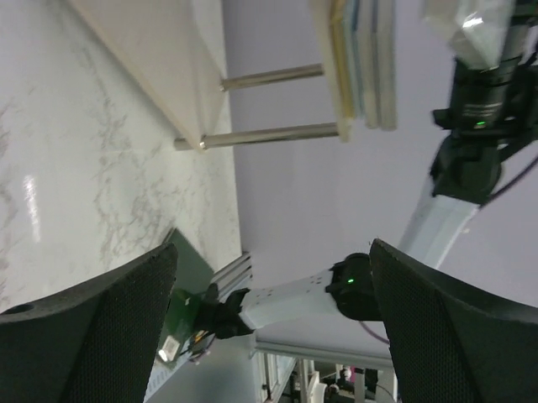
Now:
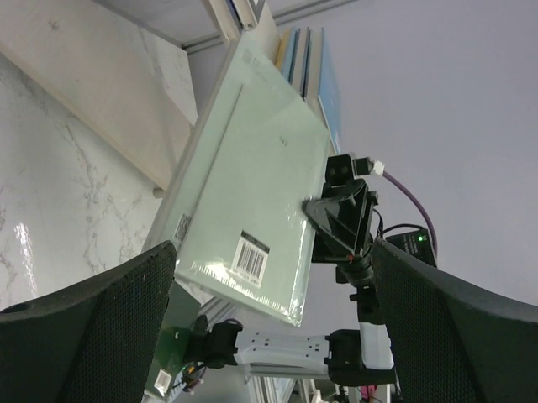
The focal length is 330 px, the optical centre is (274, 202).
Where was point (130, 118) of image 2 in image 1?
[158, 51]
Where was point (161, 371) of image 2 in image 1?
[169, 337]
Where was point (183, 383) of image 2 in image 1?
[189, 352]
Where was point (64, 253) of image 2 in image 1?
[73, 195]
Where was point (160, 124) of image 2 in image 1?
[190, 66]
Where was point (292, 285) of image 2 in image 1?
hidden
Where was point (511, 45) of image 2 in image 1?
out of view
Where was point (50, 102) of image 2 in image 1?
[67, 17]
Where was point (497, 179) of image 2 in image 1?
out of view
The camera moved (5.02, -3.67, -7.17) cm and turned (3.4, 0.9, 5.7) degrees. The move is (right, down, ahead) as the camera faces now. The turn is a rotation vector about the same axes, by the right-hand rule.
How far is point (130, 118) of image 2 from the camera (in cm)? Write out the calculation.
In image 1: (158, 51)
Lens distortion: small
Without the rotation = (158, 51) rotated by (-3.4, -0.9, -5.7) degrees = (142, 85)
Disparity in y = 85 - 118 = -33 px
Pixels from centre = 85 - 202 = -117 px
Depth = (focal length * move down - pixels from centre * move ahead) / disparity = (330 * (-3.67) - (-117) * (-7.17)) / (-33) = (-1211.1 - 838.89) / (-33) = -2049.99 / (-33) = 62.1 cm
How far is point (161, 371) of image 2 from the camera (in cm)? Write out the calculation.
In image 1: (169, 337)
Lens distortion: small
Without the rotation = (169, 337) rotated by (-3.4, -0.9, -5.7) degrees = (176, 372)
Disparity in x = 176 - 161 = 15 px
Pixels from centre = 176 - 274 = -98 px
Depth = (focal length * move right - pixels from centre * move ahead) / disparity = (330 * 5.02 - (-98) * (-7.17)) / 15 = (1656.6 - 702.66) / 15 = 953.94 / 15 = 63.6 cm
